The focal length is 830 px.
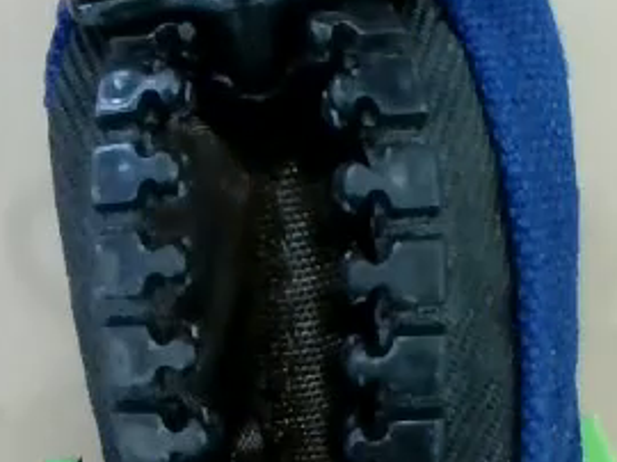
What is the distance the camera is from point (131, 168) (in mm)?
76

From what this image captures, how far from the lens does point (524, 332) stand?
0.086 meters

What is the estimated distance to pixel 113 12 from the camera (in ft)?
0.256

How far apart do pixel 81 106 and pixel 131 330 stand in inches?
0.89

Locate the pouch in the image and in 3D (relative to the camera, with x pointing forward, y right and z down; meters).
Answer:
[311, 323], at (0.080, 0.000, 0.009)

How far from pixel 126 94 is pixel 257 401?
33 mm

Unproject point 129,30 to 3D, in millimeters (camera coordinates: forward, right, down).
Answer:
(78, -18, -20)

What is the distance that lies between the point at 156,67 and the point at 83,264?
0.020 meters

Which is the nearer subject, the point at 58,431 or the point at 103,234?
the point at 103,234

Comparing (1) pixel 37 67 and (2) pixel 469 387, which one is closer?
(2) pixel 469 387

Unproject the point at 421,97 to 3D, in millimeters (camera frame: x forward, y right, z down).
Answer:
(78, 11, -13)

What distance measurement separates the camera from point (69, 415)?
0.176 m

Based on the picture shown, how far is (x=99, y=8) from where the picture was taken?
7.8 centimetres

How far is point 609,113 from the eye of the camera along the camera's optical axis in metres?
0.167

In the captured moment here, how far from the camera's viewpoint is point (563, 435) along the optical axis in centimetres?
9.1

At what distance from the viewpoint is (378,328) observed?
0.077 m

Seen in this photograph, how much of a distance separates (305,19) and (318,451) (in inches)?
1.67
